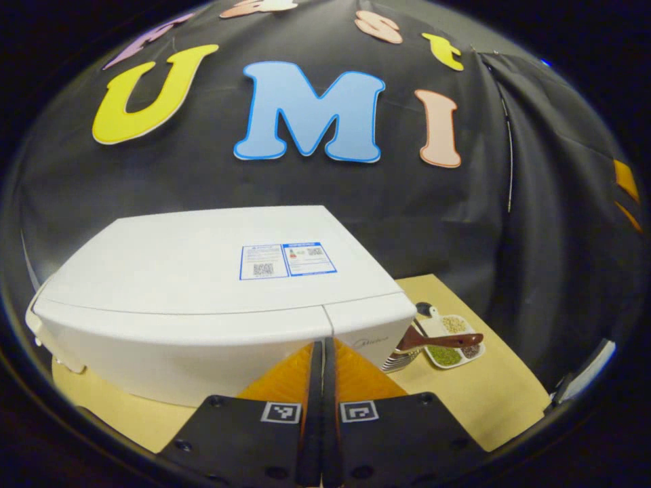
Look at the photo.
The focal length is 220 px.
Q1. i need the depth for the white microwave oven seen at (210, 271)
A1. approximately 18.0 cm

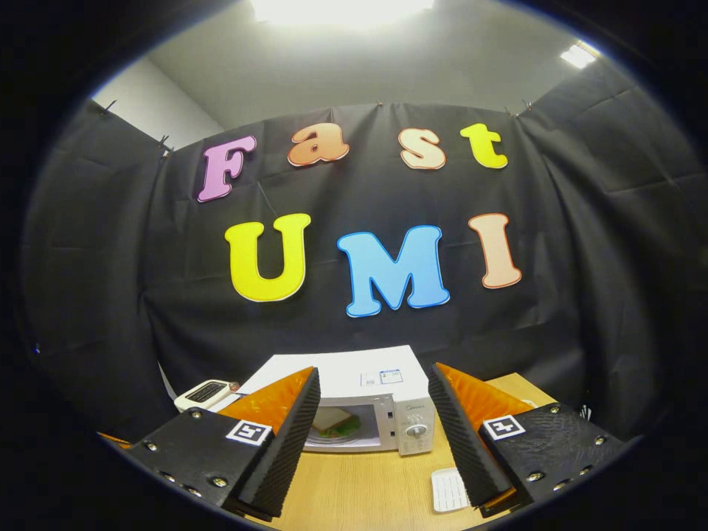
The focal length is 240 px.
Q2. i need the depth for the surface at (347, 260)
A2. approximately 76.1 cm

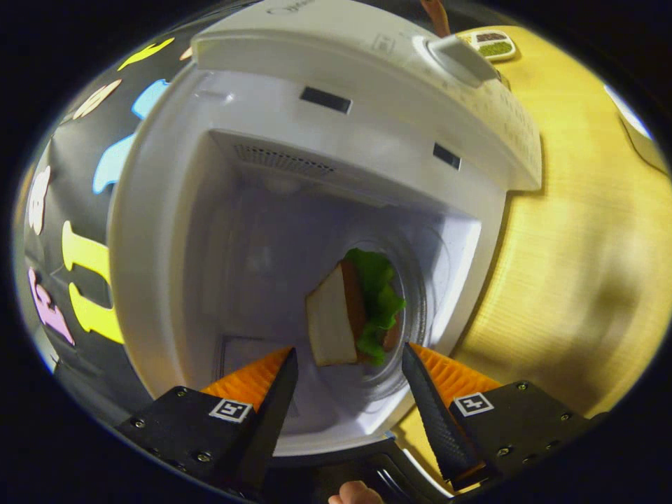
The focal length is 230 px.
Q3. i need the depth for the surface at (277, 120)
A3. approximately 7.6 cm

